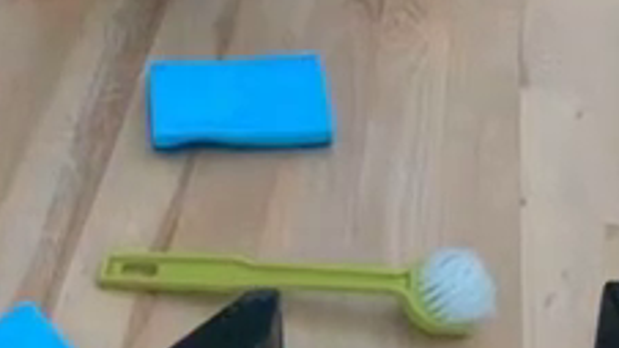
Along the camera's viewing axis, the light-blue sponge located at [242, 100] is 51.5 centimeters out.
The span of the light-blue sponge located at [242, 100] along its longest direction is 10.3 centimeters.
